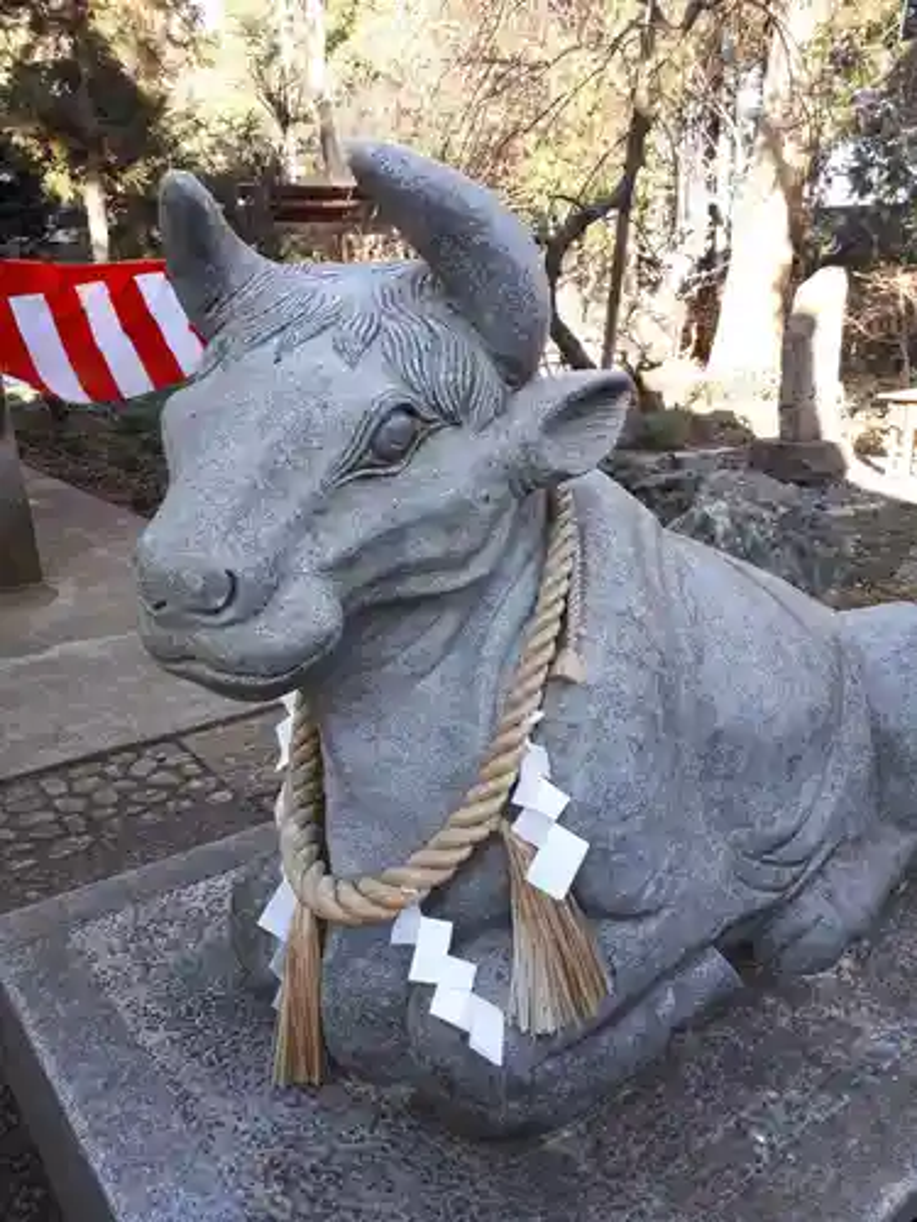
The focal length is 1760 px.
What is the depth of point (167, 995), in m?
2.217
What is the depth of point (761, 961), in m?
2.168
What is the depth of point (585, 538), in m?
1.906
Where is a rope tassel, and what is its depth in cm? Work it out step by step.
Pixel: (548, 954)
Edge pixels: (504, 819), (568, 1025)
Apparent span = √((568 − 504)² + (1025 − 819)²) = 216 px
Real span ≈ 22.3 cm
Distance from the camera = focal length × real span ÷ apparent span = 1760 × 22.3 ÷ 216 = 181.7 cm
